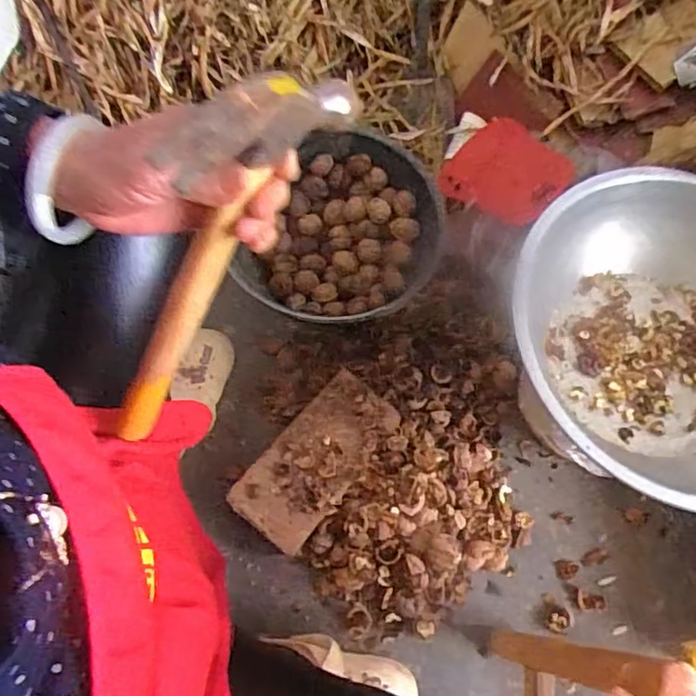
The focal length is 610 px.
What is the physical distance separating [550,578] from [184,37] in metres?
0.961

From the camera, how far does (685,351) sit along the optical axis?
73.5 centimetres

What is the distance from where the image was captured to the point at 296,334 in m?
0.931

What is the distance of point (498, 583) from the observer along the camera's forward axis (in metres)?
0.842

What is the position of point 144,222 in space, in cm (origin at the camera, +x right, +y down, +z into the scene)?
(-12.8, -7.9, 38.2)

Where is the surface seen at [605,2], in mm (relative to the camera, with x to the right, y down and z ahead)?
(396, -531, 932)

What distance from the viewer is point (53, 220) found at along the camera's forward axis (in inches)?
14.39

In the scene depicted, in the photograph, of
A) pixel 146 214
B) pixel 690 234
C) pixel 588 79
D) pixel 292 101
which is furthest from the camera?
pixel 588 79

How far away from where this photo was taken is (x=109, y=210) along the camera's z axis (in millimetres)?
360

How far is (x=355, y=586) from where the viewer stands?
785mm

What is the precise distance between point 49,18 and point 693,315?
1014 mm

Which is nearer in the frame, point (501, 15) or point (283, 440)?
point (283, 440)

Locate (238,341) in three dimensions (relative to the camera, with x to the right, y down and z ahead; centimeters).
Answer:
(-16.8, -1.0, 92.8)

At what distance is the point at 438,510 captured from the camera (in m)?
0.797

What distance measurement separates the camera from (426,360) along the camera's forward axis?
2.901 ft

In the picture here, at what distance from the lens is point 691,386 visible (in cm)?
71.5

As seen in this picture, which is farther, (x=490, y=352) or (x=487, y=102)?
(x=487, y=102)

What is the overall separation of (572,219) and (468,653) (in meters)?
0.562

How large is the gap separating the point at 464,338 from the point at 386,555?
0.332 metres

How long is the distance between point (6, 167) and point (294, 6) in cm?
76.7

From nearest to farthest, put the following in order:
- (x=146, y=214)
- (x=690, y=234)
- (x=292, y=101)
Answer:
(x=292, y=101) → (x=146, y=214) → (x=690, y=234)

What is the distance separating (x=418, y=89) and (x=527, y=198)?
28.7cm
